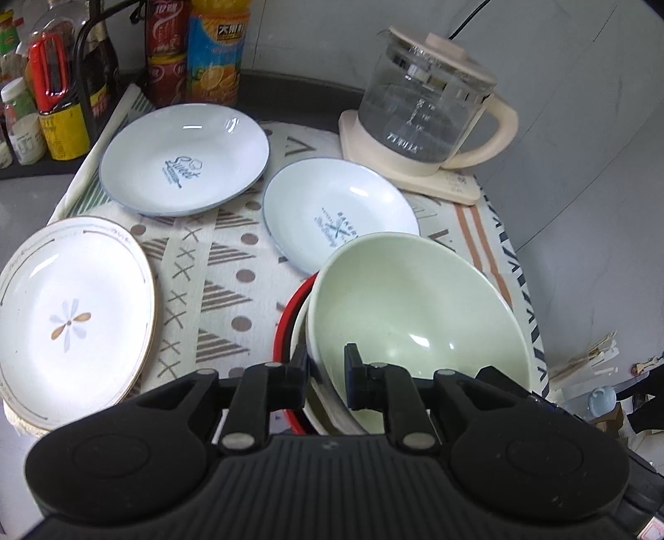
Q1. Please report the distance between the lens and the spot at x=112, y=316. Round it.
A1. The spot at x=112, y=316 sits 0.22 meters from the camera.

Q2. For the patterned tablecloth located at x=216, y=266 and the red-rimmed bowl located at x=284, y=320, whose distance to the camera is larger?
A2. Of the patterned tablecloth located at x=216, y=266 and the red-rimmed bowl located at x=284, y=320, the one with the larger depth is the patterned tablecloth.

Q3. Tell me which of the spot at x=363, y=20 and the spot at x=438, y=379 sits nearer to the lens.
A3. Of the spot at x=363, y=20 and the spot at x=438, y=379, the lower depth value goes to the spot at x=438, y=379.

